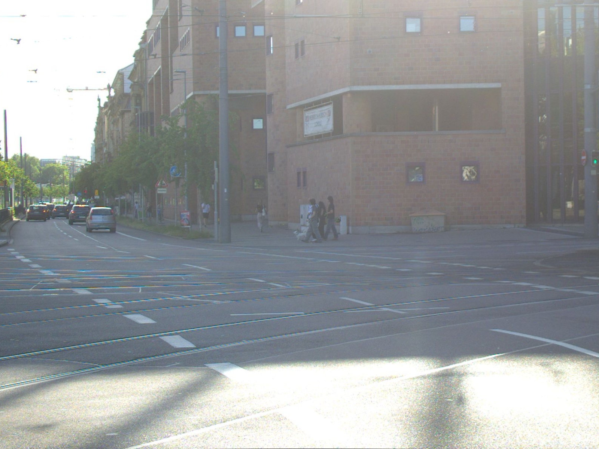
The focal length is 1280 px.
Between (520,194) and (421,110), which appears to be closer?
(520,194)

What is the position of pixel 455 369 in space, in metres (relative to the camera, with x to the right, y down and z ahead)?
(1.36, 1.26, 11.21)

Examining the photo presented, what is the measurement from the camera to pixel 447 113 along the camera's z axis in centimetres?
6295

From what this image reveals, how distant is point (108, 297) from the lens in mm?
21214

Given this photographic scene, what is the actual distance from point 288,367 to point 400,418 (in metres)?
2.99

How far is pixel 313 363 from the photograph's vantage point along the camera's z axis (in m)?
12.2

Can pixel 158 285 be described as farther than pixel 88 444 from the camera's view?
Yes

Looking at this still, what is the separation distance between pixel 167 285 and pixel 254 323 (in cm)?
745

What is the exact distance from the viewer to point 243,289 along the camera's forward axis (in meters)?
22.7

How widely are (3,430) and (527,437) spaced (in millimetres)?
3565

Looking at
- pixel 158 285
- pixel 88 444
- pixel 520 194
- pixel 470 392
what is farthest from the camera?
pixel 520 194

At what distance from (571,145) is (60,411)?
48656 mm

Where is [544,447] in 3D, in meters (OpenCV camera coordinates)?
(1.55, 1.40, 8.10)

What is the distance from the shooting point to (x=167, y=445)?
26.7ft

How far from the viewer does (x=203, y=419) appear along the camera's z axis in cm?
909

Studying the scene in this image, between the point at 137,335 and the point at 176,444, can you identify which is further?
the point at 137,335

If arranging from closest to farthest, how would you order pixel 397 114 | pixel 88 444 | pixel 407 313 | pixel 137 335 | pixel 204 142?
pixel 88 444
pixel 137 335
pixel 407 313
pixel 204 142
pixel 397 114

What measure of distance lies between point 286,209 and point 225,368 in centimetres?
6068

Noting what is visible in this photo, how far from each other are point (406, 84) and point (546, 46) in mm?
6424

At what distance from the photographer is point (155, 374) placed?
11.9m

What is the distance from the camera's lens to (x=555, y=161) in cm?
5691

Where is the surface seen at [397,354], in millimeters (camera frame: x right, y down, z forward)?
(974, 1282, 12697)

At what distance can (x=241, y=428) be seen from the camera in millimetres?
8696
